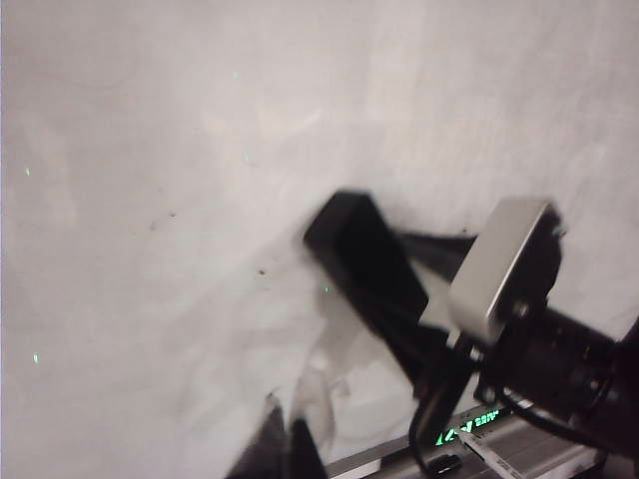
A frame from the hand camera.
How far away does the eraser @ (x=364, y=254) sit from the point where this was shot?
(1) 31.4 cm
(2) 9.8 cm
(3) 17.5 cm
(1)
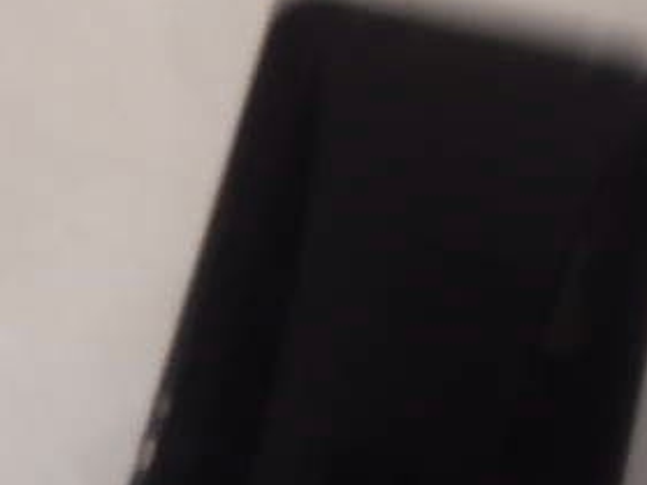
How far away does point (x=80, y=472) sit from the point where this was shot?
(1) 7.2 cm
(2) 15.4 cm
(2)
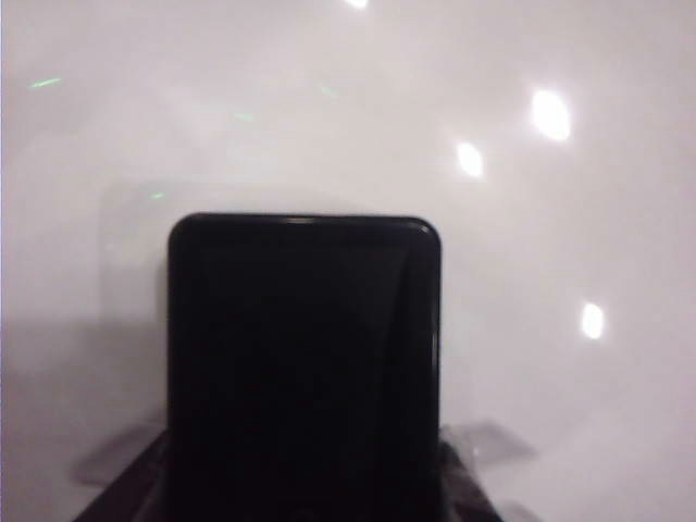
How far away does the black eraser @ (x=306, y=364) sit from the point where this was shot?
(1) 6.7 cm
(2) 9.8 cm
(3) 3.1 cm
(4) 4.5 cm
(2)
